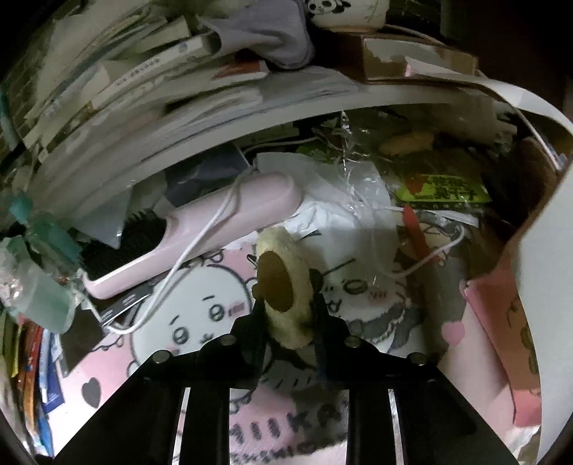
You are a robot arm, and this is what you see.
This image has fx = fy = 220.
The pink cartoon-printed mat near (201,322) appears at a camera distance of 0.131 m.
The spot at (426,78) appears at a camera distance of 0.133 m.
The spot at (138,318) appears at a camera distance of 0.130 m.
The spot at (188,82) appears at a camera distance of 0.127 m.
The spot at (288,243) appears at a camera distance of 0.129 m.
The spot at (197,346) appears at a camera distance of 0.121 m.
